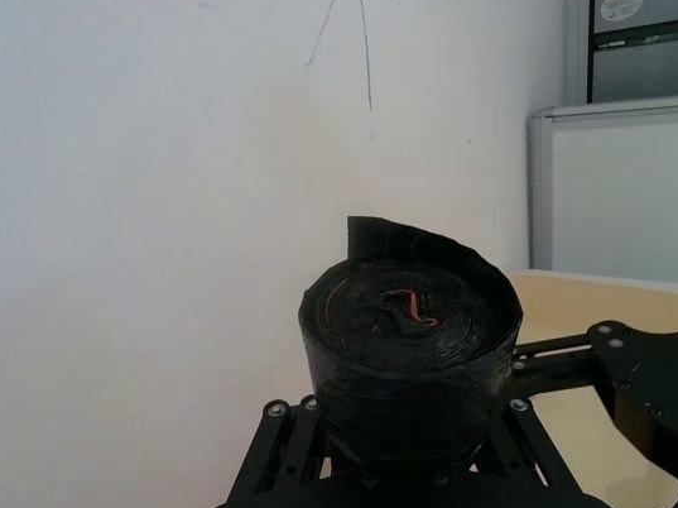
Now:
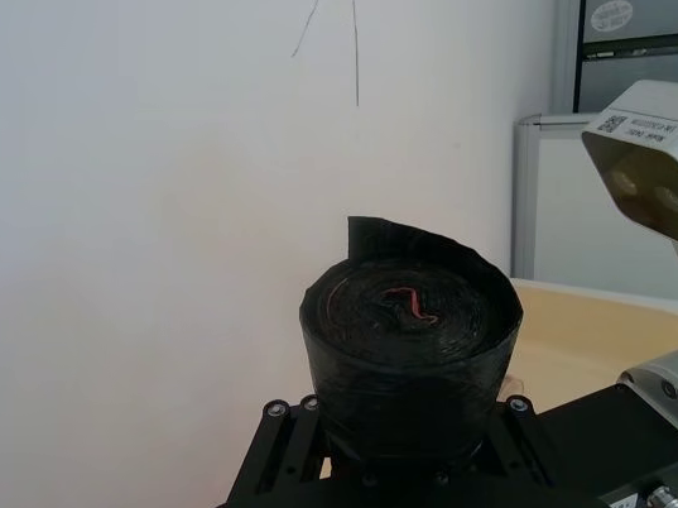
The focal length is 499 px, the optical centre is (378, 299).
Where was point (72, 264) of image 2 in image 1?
[121, 262]
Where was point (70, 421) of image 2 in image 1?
[122, 404]
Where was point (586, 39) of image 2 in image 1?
[597, 30]
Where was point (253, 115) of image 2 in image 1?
[274, 122]
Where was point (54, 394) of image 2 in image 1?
[109, 380]
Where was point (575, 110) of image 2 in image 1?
[588, 100]
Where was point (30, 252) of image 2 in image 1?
[86, 252]
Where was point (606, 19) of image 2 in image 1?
[616, 8]
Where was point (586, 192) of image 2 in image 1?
[601, 182]
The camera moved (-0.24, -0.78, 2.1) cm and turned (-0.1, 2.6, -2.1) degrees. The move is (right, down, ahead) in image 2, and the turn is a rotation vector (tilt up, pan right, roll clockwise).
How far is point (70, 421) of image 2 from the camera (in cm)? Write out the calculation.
Match in image 1: (122, 404)
Lens distortion: small
With the camera's turn undone = (122, 404) rotated by (0.1, -2.6, 2.1) degrees = (89, 396)
Shift in y = 396 - 421 = -25 px
Pixels from centre = 396 - 299 = 97 px
Depth = (focal length * move down - pixels from centre * move ahead) / shift = (499 * (-0.78) - 97 * 2.1) / (-25) = (-389.22 - 203.7) / (-25) = -592.92 / (-25) = 23.7 cm
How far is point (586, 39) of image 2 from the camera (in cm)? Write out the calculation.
Match in image 1: (597, 30)
Lens distortion: small
With the camera's turn undone = (597, 30) rotated by (0.1, -2.6, 2.1) degrees = (580, 42)
Shift in x = 580 - 586 = -6 px, too small to triangulate
Estimated depth ≈ 101.4 cm
